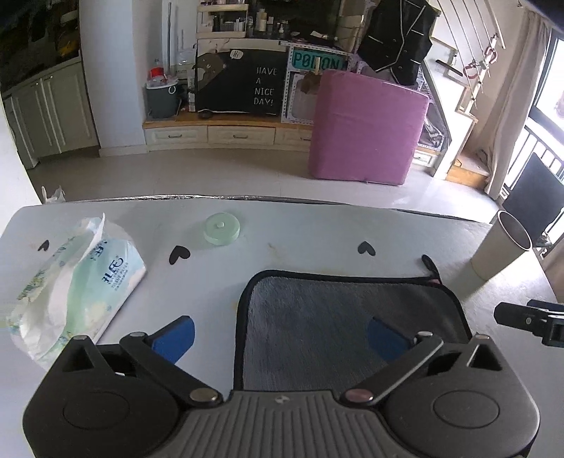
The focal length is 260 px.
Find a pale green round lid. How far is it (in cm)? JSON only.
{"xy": [222, 228], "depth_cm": 34.5}
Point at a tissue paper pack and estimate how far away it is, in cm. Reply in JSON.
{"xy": [75, 295], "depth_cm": 20.1}
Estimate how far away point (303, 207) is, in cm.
40.8
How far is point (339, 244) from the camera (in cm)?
36.8
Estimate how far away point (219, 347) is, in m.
0.260
